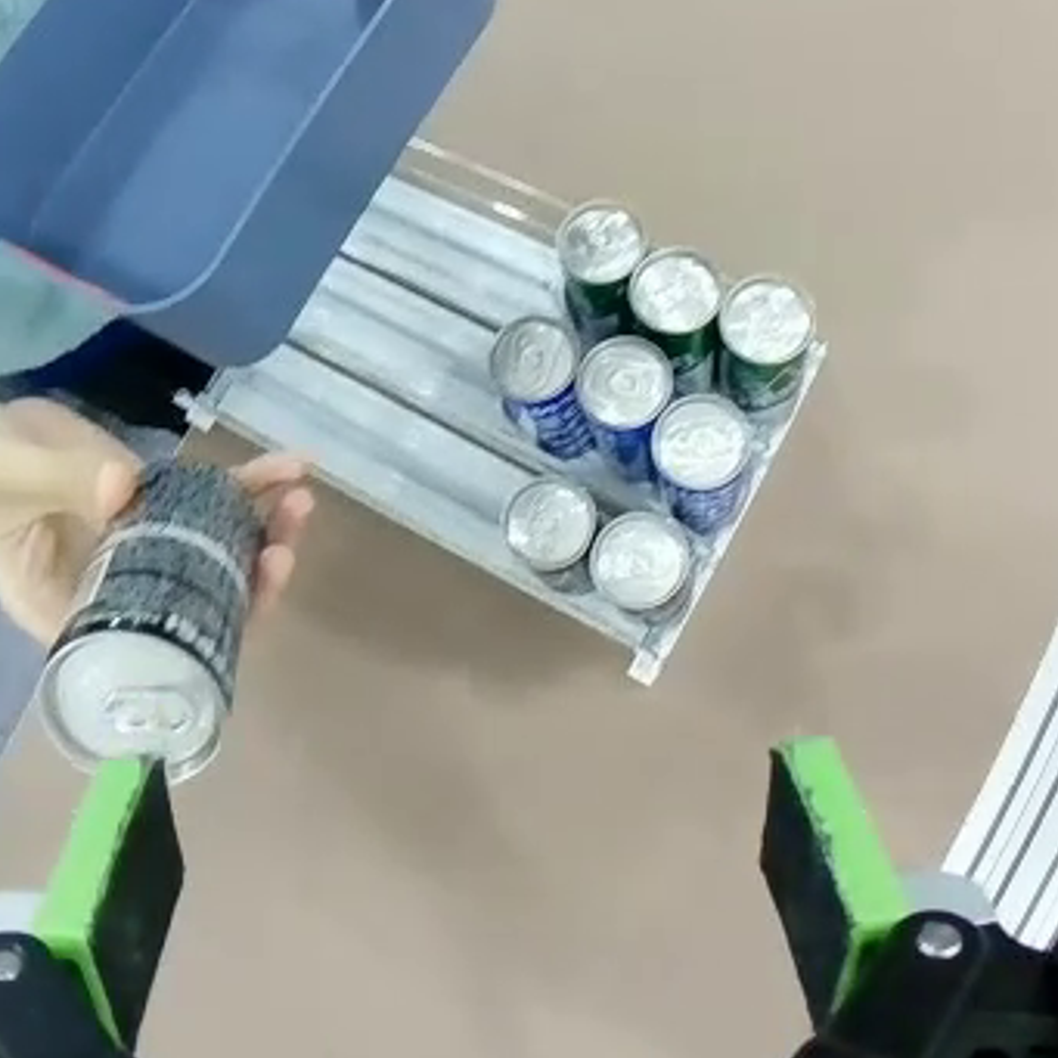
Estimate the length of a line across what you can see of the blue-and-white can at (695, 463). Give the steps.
Physical size ≈ 4.9 cm
Edge pixels: (656, 463), (749, 463)
Size in pixels = 749 - 656 = 93 px
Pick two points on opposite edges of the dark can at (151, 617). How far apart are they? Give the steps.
Physical size ≈ 4.8 cm
Edge pixels: (79, 593), (238, 646)
Size in pixels = √((238 - 79)² + (646 - 593)²) = 168 px
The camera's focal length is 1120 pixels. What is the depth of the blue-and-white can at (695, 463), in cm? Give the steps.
Distance from the camera = focal length · physical size / size in pixels = 1120 · 4.9 / 93 = 59.0 cm
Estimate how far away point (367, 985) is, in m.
0.665
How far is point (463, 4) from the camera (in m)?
0.550
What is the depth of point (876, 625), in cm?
66.8
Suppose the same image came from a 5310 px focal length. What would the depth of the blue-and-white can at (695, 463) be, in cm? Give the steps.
Distance from the camera = focal length · physical size / size in pixels = 5310 · 4.9 / 93 = 279.8 cm
